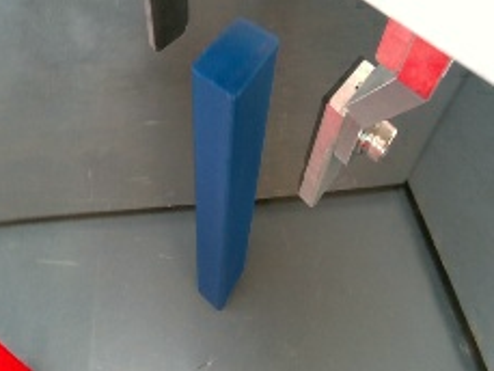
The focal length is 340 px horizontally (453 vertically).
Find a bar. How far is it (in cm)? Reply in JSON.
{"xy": [229, 169], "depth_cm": 14.2}
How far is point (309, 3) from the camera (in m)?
0.25
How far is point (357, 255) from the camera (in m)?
0.26
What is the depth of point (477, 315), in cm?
22.0
